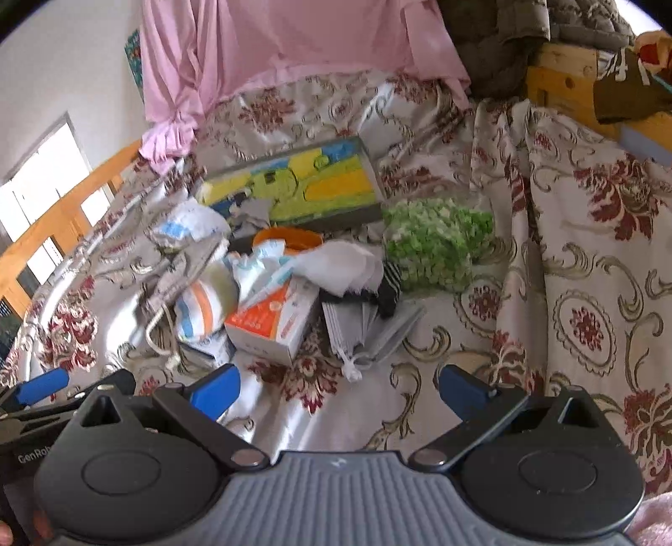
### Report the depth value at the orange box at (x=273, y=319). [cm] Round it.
About 30 centimetres.

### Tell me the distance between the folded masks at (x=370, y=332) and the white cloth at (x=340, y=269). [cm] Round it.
About 7 centimetres.

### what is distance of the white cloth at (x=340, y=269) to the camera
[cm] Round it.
About 30 centimetres.

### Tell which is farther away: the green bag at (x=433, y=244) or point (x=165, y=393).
The green bag at (x=433, y=244).

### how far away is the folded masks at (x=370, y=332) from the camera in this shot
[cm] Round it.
About 29 centimetres.

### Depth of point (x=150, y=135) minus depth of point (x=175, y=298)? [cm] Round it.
About 41 centimetres.

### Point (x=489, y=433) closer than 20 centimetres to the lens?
Yes.

